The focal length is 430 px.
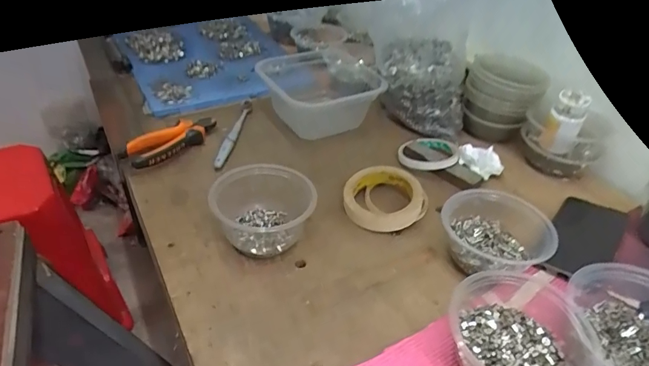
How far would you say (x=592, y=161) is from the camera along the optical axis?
62.8 centimetres

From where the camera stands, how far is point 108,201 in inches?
59.22

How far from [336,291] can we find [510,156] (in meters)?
0.39

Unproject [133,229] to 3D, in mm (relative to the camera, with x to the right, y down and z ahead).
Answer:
(-625, 151, 1414)

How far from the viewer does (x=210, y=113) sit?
2.256 ft

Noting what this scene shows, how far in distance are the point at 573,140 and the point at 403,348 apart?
403 millimetres

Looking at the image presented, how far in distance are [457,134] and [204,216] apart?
1.389 feet

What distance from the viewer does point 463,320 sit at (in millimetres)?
392

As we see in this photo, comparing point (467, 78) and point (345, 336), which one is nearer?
point (345, 336)

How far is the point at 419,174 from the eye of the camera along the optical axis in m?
0.62

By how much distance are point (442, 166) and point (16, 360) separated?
0.56m

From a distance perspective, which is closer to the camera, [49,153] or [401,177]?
[401,177]

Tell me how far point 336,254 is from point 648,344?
0.31m

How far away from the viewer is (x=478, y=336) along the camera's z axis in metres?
0.38

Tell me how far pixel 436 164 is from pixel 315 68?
32.9 centimetres

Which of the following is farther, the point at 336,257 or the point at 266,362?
the point at 336,257

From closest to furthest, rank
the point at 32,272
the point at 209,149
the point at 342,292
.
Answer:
the point at 342,292, the point at 32,272, the point at 209,149

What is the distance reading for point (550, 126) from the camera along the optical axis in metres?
0.60

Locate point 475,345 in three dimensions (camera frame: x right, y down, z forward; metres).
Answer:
(0.131, 0.141, 0.375)

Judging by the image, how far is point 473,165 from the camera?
61.9 cm

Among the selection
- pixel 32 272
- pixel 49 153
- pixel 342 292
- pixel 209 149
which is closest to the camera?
pixel 342 292

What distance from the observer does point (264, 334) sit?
1.344 feet

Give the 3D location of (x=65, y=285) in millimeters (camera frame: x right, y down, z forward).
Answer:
(-375, 149, 626)
